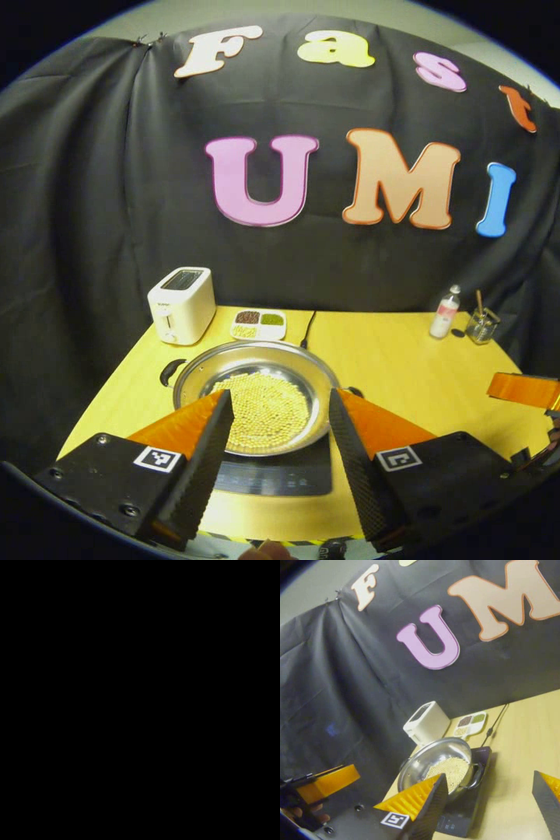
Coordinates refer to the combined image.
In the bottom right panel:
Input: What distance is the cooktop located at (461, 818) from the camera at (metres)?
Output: The cooktop located at (461, 818) sits about 0.293 m away.
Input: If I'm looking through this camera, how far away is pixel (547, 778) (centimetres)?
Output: 8.4 cm or so.
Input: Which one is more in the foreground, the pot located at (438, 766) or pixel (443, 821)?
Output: Going with pixel (443, 821).
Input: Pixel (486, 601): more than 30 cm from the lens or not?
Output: yes
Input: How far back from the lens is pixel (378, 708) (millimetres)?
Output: The depth is 910 mm.
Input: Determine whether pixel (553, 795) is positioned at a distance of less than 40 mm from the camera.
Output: no
